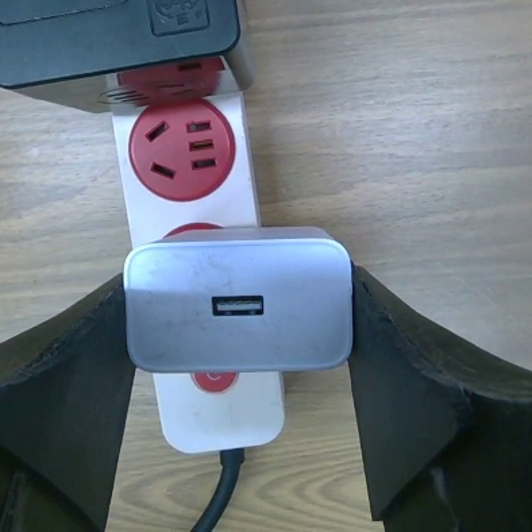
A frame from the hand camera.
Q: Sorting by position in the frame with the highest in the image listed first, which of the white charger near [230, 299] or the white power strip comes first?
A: the white charger
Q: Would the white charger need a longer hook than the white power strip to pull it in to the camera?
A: no
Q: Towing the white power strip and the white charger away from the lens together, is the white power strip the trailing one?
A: no
